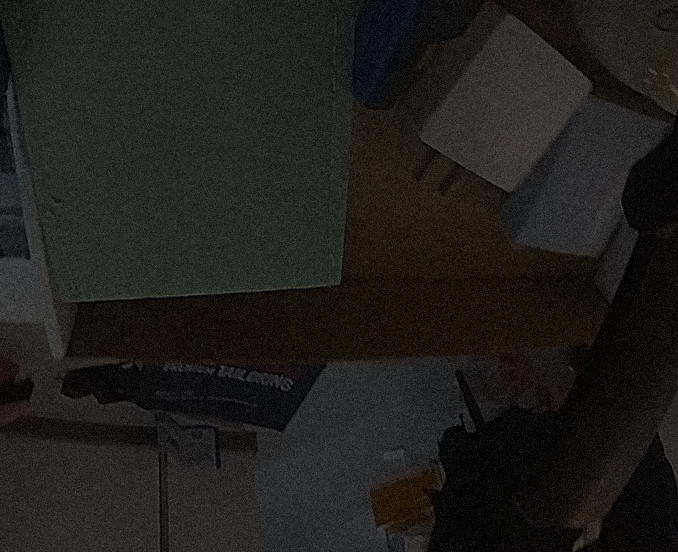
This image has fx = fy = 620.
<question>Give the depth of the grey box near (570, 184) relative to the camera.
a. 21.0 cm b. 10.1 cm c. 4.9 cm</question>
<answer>a</answer>
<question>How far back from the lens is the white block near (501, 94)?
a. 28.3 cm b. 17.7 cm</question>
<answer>b</answer>
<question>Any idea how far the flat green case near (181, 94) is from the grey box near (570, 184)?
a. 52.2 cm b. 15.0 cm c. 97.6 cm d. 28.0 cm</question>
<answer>b</answer>
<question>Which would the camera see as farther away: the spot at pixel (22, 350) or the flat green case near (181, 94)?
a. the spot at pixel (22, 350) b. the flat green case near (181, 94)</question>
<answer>a</answer>
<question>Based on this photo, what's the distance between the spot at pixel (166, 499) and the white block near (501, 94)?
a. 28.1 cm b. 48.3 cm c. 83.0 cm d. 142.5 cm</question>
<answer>d</answer>
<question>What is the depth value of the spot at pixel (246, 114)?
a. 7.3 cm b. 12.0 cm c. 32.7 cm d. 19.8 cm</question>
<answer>b</answer>
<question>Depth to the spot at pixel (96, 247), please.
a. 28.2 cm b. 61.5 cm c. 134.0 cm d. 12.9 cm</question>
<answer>d</answer>
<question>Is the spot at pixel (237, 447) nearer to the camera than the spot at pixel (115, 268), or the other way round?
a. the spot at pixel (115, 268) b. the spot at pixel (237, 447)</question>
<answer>a</answer>
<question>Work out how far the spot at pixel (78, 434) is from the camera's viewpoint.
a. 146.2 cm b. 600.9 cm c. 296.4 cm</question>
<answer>a</answer>
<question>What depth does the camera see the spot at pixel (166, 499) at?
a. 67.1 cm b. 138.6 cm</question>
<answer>b</answer>
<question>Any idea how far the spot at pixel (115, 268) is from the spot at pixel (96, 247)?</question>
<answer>0.7 cm</answer>
